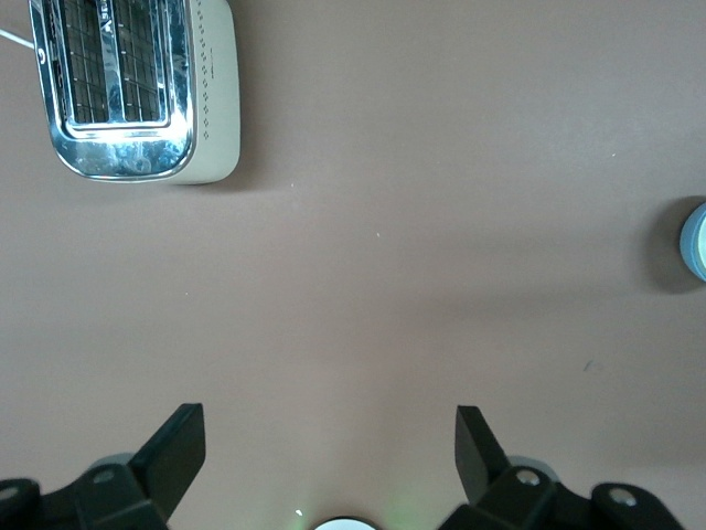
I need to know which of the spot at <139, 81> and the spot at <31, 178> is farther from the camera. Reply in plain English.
The spot at <31, 178> is deeper.
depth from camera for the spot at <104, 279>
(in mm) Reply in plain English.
About 639 mm from the camera.
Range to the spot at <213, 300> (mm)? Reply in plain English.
Roughly 639 mm from the viewpoint.
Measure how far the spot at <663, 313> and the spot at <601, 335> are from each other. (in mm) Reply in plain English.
Looks like 92 mm.
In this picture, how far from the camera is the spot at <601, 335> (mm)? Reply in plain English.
627 mm from the camera.
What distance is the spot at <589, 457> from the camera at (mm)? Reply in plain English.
Depth: 663 mm.
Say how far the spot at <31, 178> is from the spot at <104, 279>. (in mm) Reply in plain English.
roughly 176 mm
